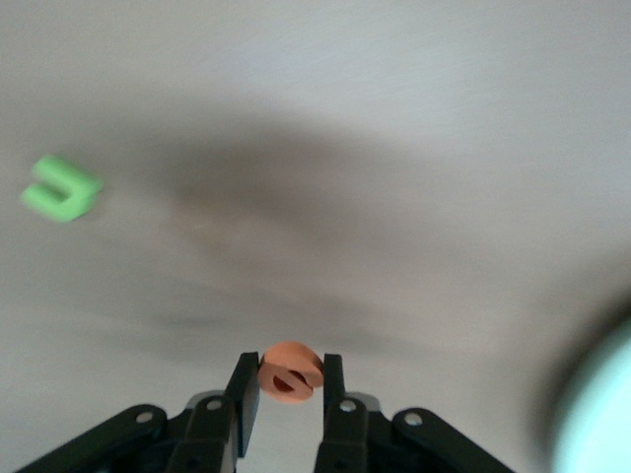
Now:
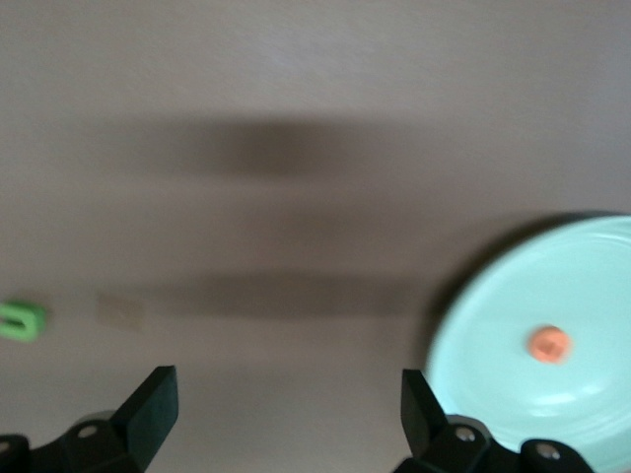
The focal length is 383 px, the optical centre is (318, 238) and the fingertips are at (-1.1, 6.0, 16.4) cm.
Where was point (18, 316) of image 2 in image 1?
[67, 185]
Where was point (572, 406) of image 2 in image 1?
out of view
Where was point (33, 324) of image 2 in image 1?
[81, 202]
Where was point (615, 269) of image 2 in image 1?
out of view
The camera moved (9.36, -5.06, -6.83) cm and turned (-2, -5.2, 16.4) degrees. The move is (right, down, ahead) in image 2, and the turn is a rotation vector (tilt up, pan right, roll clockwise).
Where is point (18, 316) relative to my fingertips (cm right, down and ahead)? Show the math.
Match in image 1: (67, 185)
Lens distortion: small
Corrected for the turn = (67, 185) rotated by (2, 5.2, -16.4) degrees = (107, 239)
Parallax in x = 107 - 18 = 89 px
Pixels from centre = 107 - 318 = -211 px
Depth = (focal length * move right - pixels from centre * move ahead) / parallax = (383 * 9.36 - (-211) * (-6.83)) / 89 = (3584.88 - 1441.13) / 89 = 2143.75 / 89 = 24.1 cm
Right of the camera: about -19.1 cm
Down from the camera: about 5.0 cm
From the fingertips = (right, down, depth) - fingertips = (-19.1, 5.0, 24.1) - (-1.1, 6.0, 16.4) = (-18.0, -1.0, 7.7) cm
If I closed now, would that point be between the fingertips? no
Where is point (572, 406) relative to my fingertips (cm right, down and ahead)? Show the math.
Match in image 1: out of view, so can't triangulate
Depth by eye: about 27.2 cm
Right of the camera: about 18.3 cm
Down from the camera: about 12.1 cm
From the fingertips = (right, down, depth) - fingertips = (18.3, 12.1, 27.2) - (-1.1, 6.0, 16.4) = (19.4, 6.1, 10.8) cm
If I closed now, would that point be between the fingertips? no
